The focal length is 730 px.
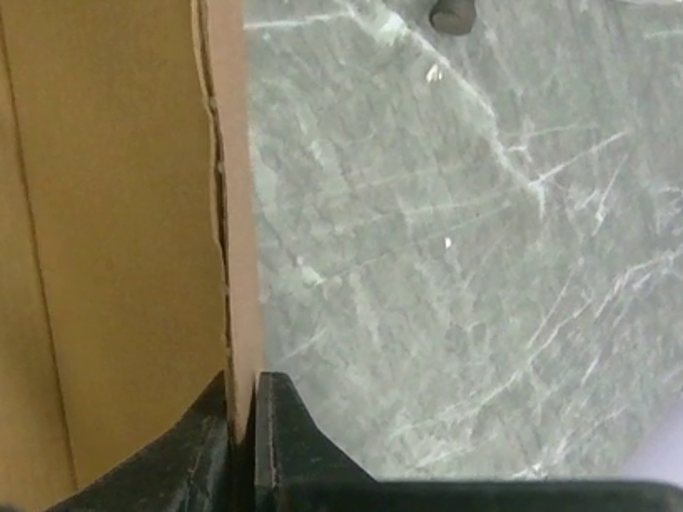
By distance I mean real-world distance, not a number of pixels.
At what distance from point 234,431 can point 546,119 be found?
12.27 inches

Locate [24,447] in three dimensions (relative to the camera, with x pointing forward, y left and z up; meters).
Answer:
(0.217, 0.100, -0.060)

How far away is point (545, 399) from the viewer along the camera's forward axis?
437 mm

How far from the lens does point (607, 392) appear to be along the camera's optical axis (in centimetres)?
49.3

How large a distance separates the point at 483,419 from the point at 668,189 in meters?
0.219

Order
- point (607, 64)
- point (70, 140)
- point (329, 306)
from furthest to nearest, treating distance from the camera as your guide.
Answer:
point (607, 64), point (329, 306), point (70, 140)

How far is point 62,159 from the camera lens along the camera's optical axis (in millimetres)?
195

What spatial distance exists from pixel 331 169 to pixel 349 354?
0.080 meters

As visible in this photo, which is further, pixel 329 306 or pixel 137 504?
pixel 329 306

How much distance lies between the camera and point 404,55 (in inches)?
11.95

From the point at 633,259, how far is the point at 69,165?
39.0 cm

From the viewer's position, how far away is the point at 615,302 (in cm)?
47.6

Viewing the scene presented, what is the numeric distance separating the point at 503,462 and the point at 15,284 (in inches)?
11.82

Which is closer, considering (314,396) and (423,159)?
(314,396)

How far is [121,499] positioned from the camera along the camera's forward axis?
77mm

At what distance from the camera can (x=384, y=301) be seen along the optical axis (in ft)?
1.053

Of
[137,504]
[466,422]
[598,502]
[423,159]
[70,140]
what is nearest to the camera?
[598,502]

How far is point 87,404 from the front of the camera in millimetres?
215

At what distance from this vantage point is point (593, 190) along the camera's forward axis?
1.411 ft

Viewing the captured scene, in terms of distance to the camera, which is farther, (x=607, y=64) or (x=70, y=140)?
(x=607, y=64)

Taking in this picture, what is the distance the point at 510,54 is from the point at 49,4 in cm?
23.0

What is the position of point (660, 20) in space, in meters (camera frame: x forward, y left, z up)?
(0.450, -0.186, 0.138)

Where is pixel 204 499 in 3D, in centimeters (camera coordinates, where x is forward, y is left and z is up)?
(8.1, 1.6, -2.8)
